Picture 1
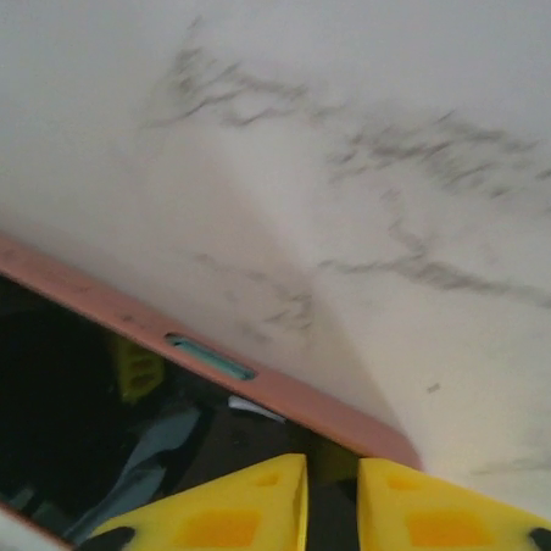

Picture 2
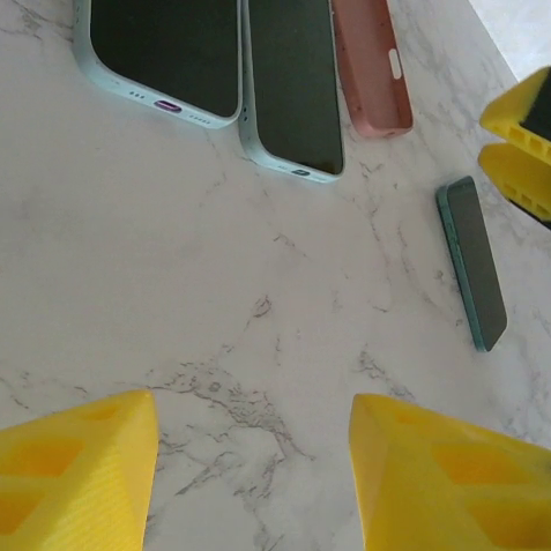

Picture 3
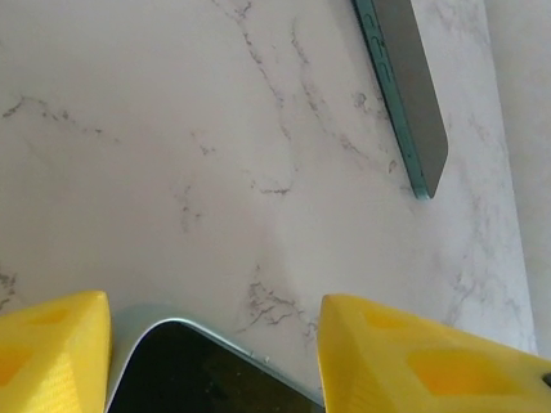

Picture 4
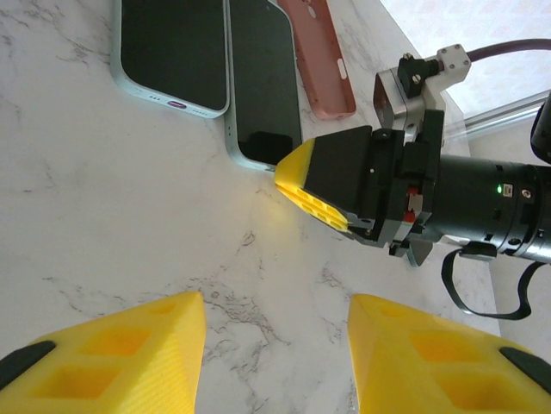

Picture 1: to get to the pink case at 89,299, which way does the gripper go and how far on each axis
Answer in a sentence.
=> Relative to the jaws and in their own frame, the pink case at 89,299 is 53 mm left, 28 mm up and 23 mm forward.
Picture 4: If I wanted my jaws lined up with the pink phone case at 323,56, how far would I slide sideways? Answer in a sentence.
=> Lining my fingers up with the pink phone case at 323,56 takes a sideways move of 44 mm right.
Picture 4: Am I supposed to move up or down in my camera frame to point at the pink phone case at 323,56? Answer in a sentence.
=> Judging by the wrist camera, the tool tip reaches alignment with the pink phone case at 323,56 by moving up.
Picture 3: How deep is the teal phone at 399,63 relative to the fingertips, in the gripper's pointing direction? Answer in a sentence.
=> The remaining forward travel before the fingers are even with the teal phone at 399,63 is 198 mm.
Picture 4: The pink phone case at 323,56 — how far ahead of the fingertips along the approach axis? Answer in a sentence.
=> The along-axis distance from the fingertips to the pink phone case at 323,56 works out to 311 mm.
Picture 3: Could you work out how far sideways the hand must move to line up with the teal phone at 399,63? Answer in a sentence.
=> The lateral shift required before the jaws line up with the teal phone at 399,63 is 98 mm right.
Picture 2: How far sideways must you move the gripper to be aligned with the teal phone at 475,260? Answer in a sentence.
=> For the fingers to line up with the teal phone at 475,260, the hand should shift 185 mm right.
